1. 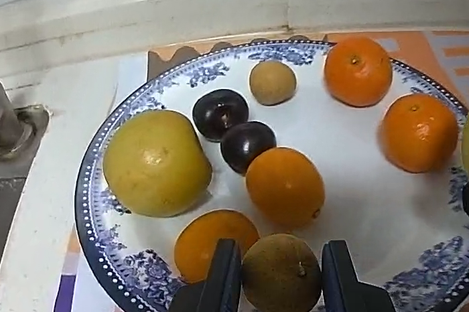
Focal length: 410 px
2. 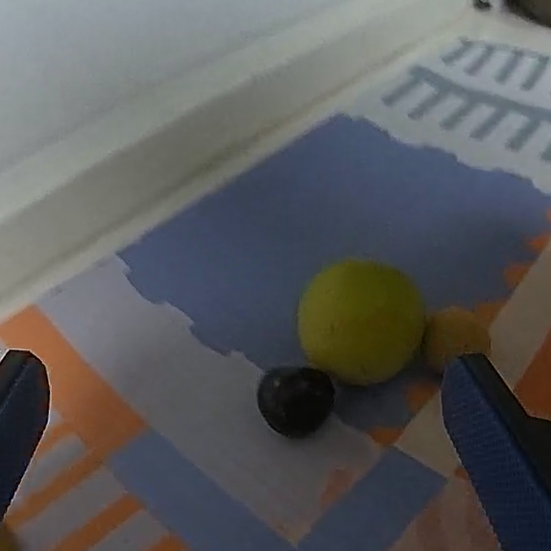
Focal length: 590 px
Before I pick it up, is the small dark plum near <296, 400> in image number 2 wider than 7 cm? no
